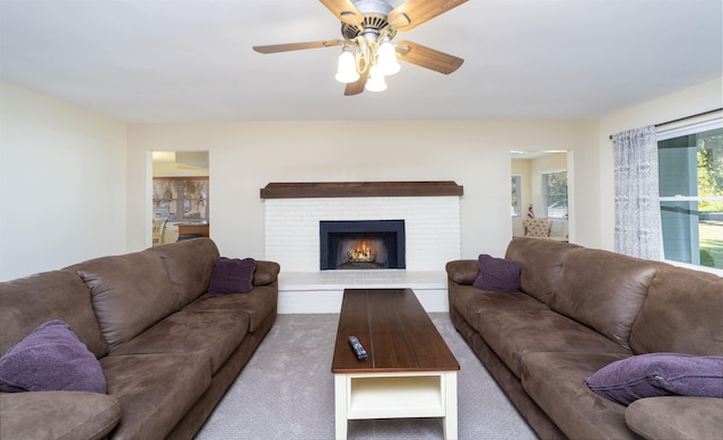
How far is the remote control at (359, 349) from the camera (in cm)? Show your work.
Edge pixels: (351, 335), (364, 360)
Actual span across the view: about 14.5 cm
Span in the image = sqrt((364 - 351)^2 + (360 - 335)^2) = 28 px
Focal length: about 320 px
Depth = focal length * actual span / span in the image = 320 * 14.5 / 28 = 165.7 cm
